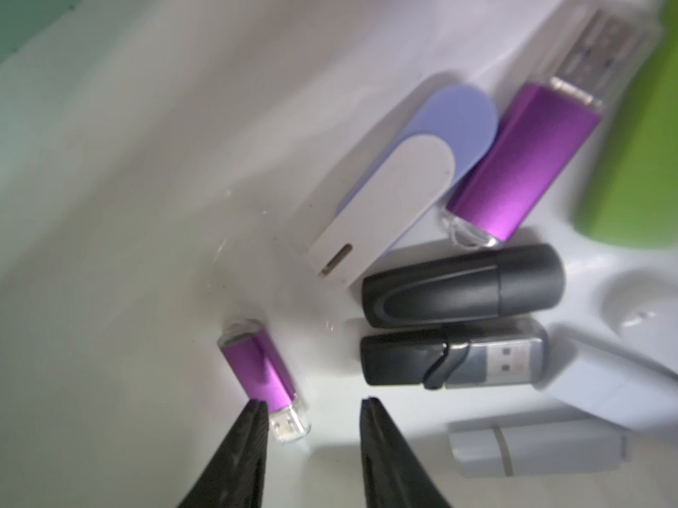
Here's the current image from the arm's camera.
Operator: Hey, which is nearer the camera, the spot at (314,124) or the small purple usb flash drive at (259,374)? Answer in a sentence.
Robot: Pretty sure it's the spot at (314,124).
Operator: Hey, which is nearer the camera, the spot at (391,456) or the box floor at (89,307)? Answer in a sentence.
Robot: Pretty sure it's the spot at (391,456).
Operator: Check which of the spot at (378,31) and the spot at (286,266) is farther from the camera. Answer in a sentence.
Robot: It would be the spot at (286,266).
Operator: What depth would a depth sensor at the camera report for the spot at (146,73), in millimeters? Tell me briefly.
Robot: Estimated at 77 millimetres.
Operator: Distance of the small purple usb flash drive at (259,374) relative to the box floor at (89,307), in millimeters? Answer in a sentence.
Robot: It's about 79 millimetres.
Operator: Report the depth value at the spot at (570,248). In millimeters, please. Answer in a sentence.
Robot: It's about 87 millimetres away.
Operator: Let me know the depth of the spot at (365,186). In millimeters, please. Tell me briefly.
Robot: 84 millimetres.
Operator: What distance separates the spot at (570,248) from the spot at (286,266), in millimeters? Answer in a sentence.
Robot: I'd say 85 millimetres.
